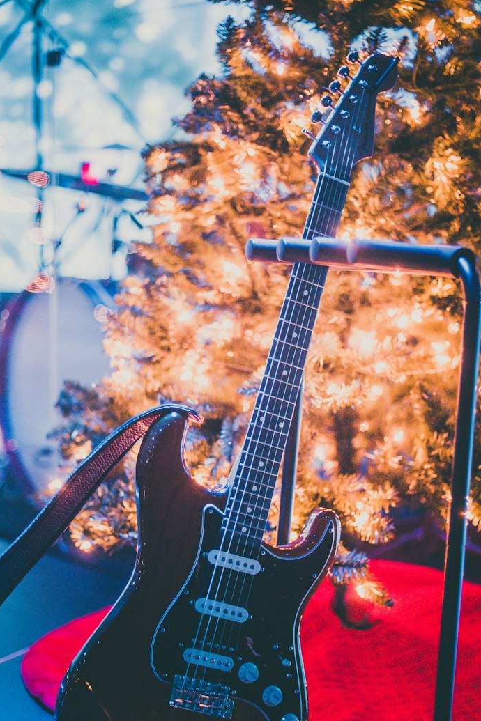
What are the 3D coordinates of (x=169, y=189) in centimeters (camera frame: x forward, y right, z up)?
(207, -20, 49)

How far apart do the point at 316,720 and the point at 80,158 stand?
304 centimetres

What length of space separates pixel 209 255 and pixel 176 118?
1.32 ft

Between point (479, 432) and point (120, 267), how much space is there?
214 cm

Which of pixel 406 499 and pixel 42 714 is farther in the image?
pixel 406 499

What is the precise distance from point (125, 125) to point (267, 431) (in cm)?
298

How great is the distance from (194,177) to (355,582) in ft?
3.77

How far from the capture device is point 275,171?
194 centimetres

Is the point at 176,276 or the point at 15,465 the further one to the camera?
the point at 15,465

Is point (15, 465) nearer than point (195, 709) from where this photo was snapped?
No

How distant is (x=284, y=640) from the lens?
1.09 meters

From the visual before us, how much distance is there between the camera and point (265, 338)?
197cm

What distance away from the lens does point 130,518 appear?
1916mm

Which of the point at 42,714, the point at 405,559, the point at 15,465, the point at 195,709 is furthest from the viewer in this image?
the point at 15,465

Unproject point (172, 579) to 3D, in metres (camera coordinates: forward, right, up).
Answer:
(1.07, -0.10, -0.33)

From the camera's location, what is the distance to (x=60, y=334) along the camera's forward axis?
3.20m

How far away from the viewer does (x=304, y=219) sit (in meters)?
1.96

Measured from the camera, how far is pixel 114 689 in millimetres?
1022

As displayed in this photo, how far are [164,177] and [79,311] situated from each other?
1283 mm

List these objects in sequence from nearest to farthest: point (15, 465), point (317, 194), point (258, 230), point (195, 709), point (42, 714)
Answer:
point (195, 709) → point (317, 194) → point (42, 714) → point (258, 230) → point (15, 465)

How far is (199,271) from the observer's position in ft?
6.62

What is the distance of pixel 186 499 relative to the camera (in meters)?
1.10

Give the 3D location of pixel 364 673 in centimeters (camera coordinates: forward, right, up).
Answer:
(181, 32, -80)
